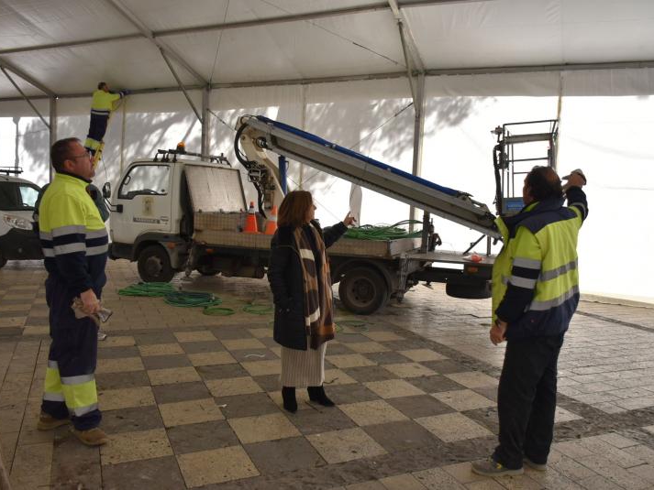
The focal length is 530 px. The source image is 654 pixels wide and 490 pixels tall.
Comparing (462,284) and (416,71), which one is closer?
(462,284)

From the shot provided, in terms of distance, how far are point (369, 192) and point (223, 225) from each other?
12.2 ft

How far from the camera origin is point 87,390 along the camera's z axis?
3281 mm

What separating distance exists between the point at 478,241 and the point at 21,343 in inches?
229

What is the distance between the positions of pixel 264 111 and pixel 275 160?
2.22 metres

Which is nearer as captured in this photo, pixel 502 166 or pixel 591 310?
pixel 502 166

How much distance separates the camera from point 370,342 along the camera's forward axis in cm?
621

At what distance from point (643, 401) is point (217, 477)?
3.78 m

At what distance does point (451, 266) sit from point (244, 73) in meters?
6.91

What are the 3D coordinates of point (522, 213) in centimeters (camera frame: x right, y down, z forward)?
(114, -18, 313)

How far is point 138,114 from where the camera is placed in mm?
14166

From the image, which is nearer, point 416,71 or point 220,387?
point 220,387

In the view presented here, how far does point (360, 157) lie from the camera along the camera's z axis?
726 centimetres

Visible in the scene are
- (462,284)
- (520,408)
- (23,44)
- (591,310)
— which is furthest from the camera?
(23,44)

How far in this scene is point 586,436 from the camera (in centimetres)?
390

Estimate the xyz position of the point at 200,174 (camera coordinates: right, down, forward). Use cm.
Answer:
(-217, -121, 912)

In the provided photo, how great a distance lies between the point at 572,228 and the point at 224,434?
2.57 metres

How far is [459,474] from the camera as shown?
127 inches

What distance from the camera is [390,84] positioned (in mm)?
10888

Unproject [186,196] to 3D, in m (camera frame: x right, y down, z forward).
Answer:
(-2.34, -0.81, 8.87)

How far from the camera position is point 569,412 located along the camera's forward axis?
172 inches

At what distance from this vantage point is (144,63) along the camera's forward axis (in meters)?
12.5

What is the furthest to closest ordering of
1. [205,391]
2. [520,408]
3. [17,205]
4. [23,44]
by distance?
[23,44], [17,205], [205,391], [520,408]
